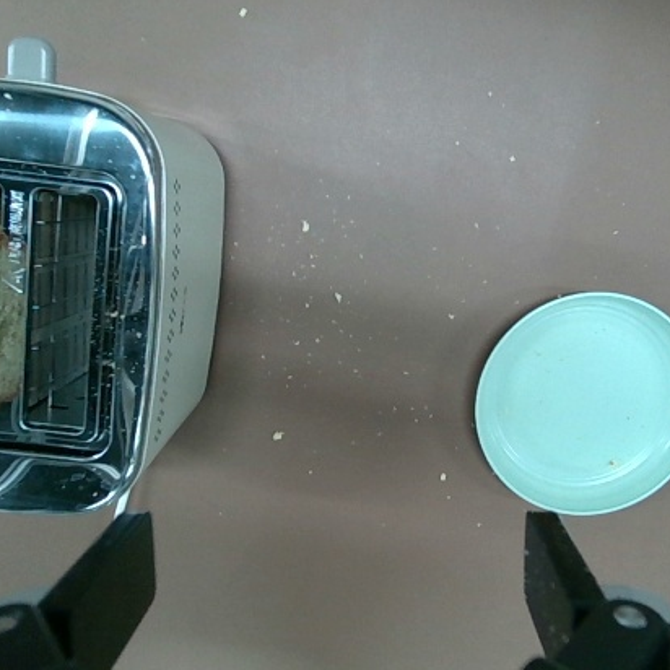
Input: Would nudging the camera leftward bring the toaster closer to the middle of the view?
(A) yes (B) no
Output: A
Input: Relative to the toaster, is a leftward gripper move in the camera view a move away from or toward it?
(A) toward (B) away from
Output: A
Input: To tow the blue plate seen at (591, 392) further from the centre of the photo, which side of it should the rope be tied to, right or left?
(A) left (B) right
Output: B
